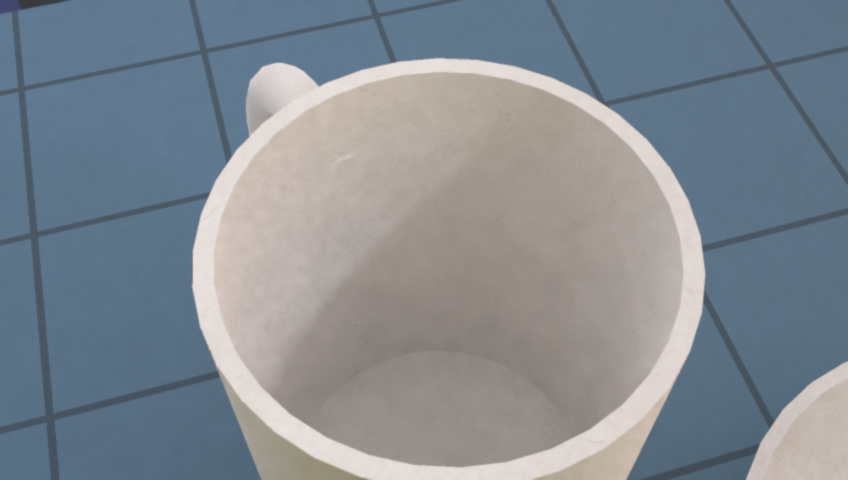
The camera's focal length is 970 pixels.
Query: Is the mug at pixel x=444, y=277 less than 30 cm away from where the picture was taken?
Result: Yes
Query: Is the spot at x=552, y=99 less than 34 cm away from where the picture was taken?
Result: Yes
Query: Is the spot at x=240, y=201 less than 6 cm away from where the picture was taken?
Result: No
